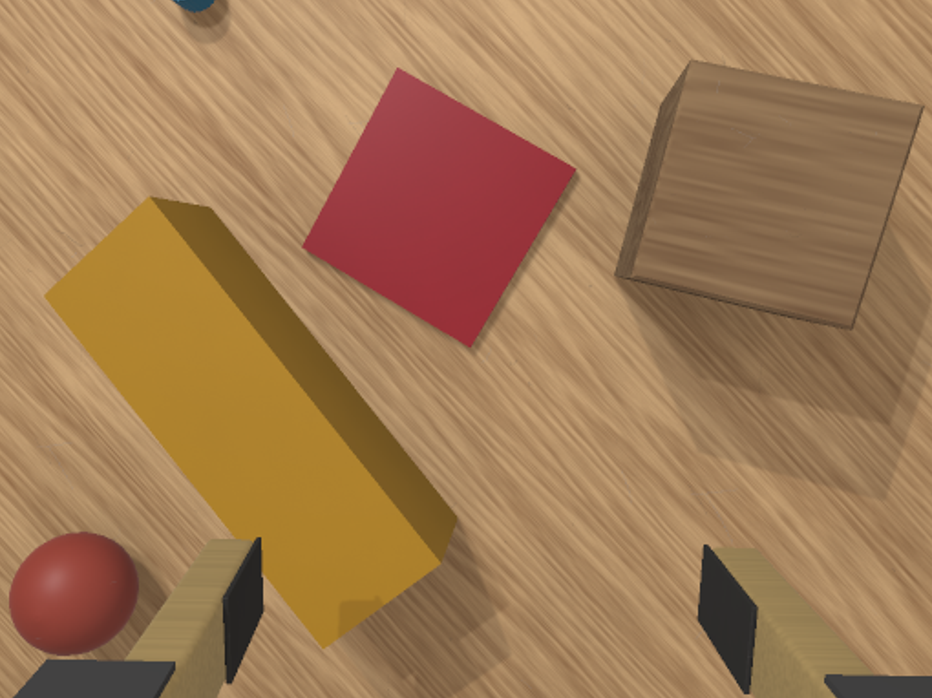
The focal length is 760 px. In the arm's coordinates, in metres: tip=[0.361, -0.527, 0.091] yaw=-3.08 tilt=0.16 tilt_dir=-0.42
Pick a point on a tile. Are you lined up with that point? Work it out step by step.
Tile: pixel (437, 207)
Going straight down, the gripper lands at: (500, 487)
Gap right in the image ≈ -0.021 m
Gap up in the image ≈ 0.090 m
Image right, in the arm's axes = (cos(yaw), sin(yaw)) = (cos(-3.08), sin(-3.08)) = (-0.998, -0.062)
Image up, in the arm's axes = (-sin(yaw), cos(yaw)) = (0.062, -0.998)
Move = gap right × image right + gap up × image up = -0.021 × (-0.998, -0.062) + 0.090 × (0.062, -0.998) = (0.027, -0.089) m
Goal = tip + move = (0.361, -0.527) + (0.027, -0.089) = (0.388, -0.616) m
Length of the move = √(0.027² + (-0.089)²) = 0.093 m
Lined up (within 0.02 m)? 0.093 ≥ 0.02, so no
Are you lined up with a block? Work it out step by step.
Block: pixel (254, 413)
Going straight down, the gripper lands at: (500, 487)
Gap right in the image ≈ -0.068 m
Gap up in the image ≈ 0.030 m
Image right, in the arm's axes = (cos(yaw), sin(yaw)) = (cos(-3.08), sin(-3.08)) = (-0.998, -0.062)
Image up, in the arm's axes = (-sin(yaw), cos(yaw)) = (0.062, -0.998)
Move = gap right × image right + gap up × image up = -0.068 × (-0.998, -0.062) + 0.030 × (0.062, -0.998) = (0.070, -0.026) m
Goal = tip + move = (0.361, -0.527) + (0.070, -0.026) = (0.431, -0.553) m
Length of the move = √(0.070² + (-0.026)²) = 0.075 m
Lined up (within 0.02 m)? 0.075 ≥ 0.02, so no
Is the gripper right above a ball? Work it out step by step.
Ball: pixel (74, 594)
Going straight down, the gripper lands at: (500, 487)
Gap right in the image ≈ -0.131 m
Gap up in the image ≈ -0.031 m
Image right, in the arm's axes = (cos(yaw), sin(yaw)) = (cos(-3.08), sin(-3.08)) = (-0.998, -0.062)
Image up, in the arm's axes = (-sin(yaw), cos(yaw)) = (0.062, -0.998)
Move = gap right × image right + gap up × image up = -0.131 × (-0.998, -0.062) + (-0.031) × (0.062, -0.998) = (0.129, 0.039) m
Goal = tip + move = (0.361, -0.527) + (0.129, 0.039) = (0.490, -0.488) m
Length of the move = √(0.129² + 0.039²) = 0.135 m
Lined up (within 0.02 m)? 0.135 ≥ 0.02, so no
